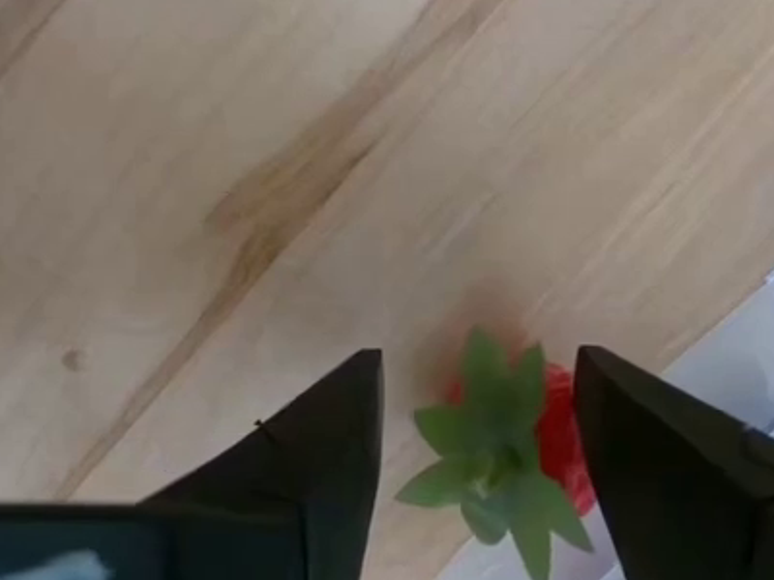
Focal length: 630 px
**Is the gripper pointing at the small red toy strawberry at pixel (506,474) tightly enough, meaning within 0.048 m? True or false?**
True.

